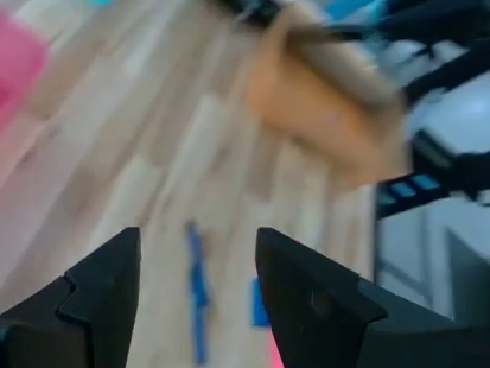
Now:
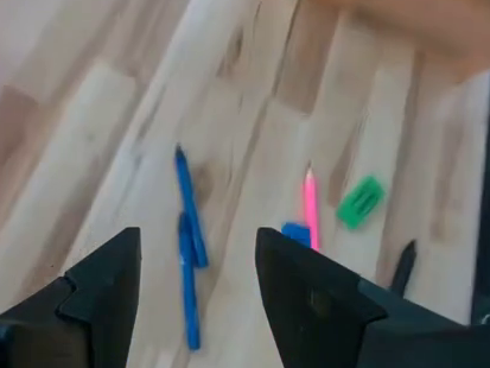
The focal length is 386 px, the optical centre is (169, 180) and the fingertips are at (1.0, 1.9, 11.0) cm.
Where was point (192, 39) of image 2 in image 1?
[194, 145]
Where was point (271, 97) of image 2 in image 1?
[243, 190]
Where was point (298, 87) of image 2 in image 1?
[260, 184]
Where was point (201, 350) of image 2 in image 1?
[204, 366]
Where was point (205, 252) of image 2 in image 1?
[208, 293]
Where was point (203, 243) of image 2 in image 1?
[206, 287]
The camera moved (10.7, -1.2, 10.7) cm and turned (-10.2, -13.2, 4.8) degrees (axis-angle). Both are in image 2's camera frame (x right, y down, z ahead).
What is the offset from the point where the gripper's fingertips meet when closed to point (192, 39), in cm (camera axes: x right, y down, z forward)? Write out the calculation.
Same point in image 1: (194, 145)
Lens distortion: small
Without the rotation = (194, 145) rotated by (10.2, 13.2, -4.8) degrees = (283, 64)
Parallax in x = 283 - 192 = 91 px
Pixels from centre = 283 - 169 = 114 px
Depth = (focal length * move right - pixels from centre * move ahead) / parallax = (386 * 10.7 - 114 * 10.7) / 91 = (4130.2 - 1219.8) / 91 = 2910.4 / 91 = 32.0 cm
Right of the camera = (x - centre x) * depth / focal length = (192 - 169) * 32.0 / 386 = 1.9 cm
Down from the camera = (y - centre y) * depth / focal length = (39 - 180) * 32.0 / 386 = -11.7 cm
Offset = (right, down, depth) - fingertips = (1.9, -11.7, 32.0) - (1.0, 1.9, 11.0) = (0.9, -13.6, 21.0) cm
Between the fingers? no
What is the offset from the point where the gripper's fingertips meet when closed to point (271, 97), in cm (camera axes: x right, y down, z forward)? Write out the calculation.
Same point in image 1: (243, 190)
Lens distortion: small
Without the rotation = (243, 190) rotated by (10.2, 13.2, -4.8) degrees = (341, 108)
Parallax in x = 341 - 271 = 70 px
Pixels from centre = 341 - 169 = 172 px
Depth = (focal length * move right - pixels from centre * move ahead) / parallax = (386 * 10.7 - 172 * 10.7) / 70 = (4130.2 - 1840.4) / 70 = 2289.8 / 70 = 32.7 cm
Right of the camera = (x - centre x) * depth / focal length = (271 - 169) * 32.7 / 386 = 8.6 cm
Down from the camera = (y - centre y) * depth / focal length = (97 - 180) * 32.7 / 386 = -7.0 cm
Offset = (right, down, depth) - fingertips = (8.6, -7.0, 32.7) - (1.0, 1.9, 11.0) = (7.6, -8.9, 21.7) cm
Between the fingers? no
